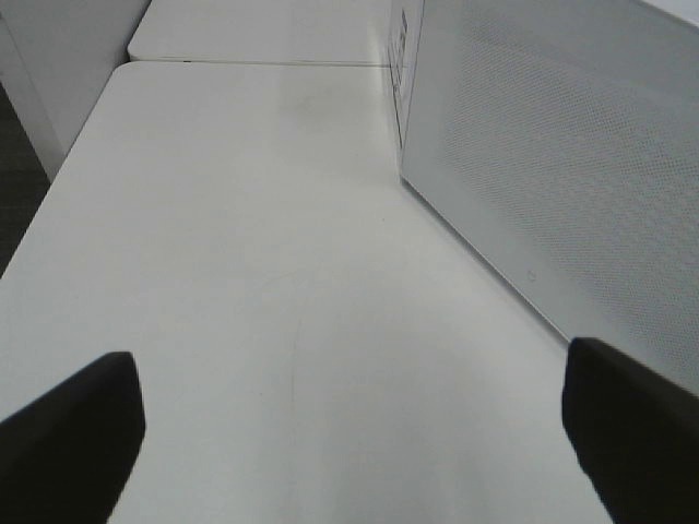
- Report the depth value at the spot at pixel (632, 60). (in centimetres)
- 28.1 cm
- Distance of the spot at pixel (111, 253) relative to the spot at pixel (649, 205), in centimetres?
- 39.8 cm
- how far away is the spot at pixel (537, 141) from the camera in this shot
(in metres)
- 0.359 m
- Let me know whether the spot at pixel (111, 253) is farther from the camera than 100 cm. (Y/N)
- N
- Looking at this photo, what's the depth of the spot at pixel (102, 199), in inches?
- 19.7 in
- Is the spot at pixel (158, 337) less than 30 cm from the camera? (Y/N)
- N
